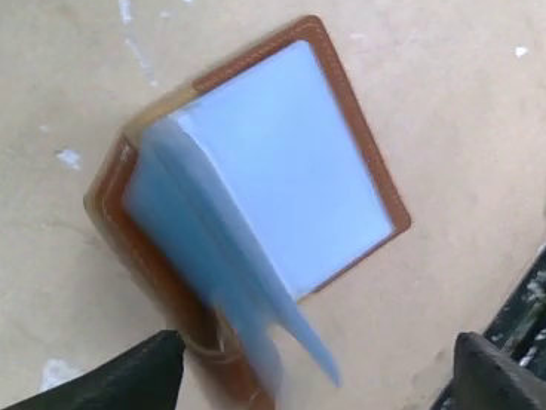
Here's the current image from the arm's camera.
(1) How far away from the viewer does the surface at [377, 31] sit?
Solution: 248 mm
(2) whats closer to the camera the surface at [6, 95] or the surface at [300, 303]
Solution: the surface at [6, 95]
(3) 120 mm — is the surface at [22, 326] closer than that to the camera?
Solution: no
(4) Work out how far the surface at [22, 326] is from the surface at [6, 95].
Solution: 82 mm
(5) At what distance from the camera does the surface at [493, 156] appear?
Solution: 286 mm
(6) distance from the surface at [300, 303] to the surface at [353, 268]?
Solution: 31 mm
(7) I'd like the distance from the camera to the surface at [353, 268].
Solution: 269 mm
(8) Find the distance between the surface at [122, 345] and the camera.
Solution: 236 mm
